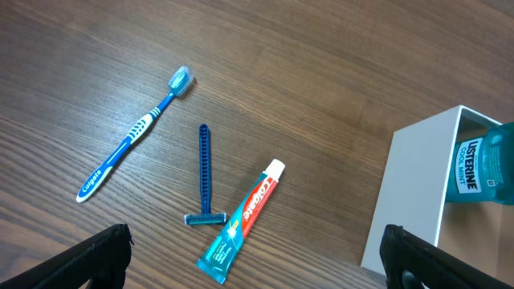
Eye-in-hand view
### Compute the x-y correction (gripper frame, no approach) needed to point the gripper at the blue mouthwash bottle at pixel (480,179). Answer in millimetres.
Right: 216 mm, then down: 67 mm.

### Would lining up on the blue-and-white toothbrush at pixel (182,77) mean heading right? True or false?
False.

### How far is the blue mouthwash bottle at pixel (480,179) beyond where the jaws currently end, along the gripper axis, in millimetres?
139 mm.

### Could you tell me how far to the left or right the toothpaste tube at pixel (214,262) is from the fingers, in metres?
Left: 0.04 m.

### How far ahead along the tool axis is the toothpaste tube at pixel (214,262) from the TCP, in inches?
5 in.

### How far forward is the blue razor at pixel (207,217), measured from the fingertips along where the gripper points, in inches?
6 in.

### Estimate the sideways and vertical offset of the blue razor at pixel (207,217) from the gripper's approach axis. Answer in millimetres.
Left: 53 mm, then down: 121 mm.

